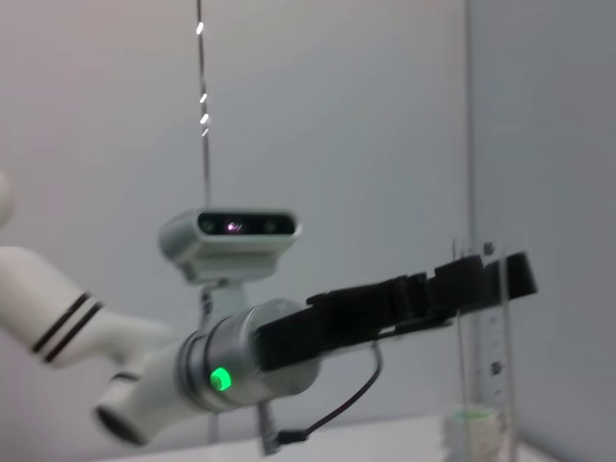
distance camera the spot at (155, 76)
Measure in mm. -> 786mm
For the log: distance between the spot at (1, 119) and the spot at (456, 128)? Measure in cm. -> 63.5cm
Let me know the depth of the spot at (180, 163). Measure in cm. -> 80.1cm
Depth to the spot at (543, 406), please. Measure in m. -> 0.759m
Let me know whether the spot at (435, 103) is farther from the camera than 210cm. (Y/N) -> N
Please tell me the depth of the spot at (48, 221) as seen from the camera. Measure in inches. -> 29.9in
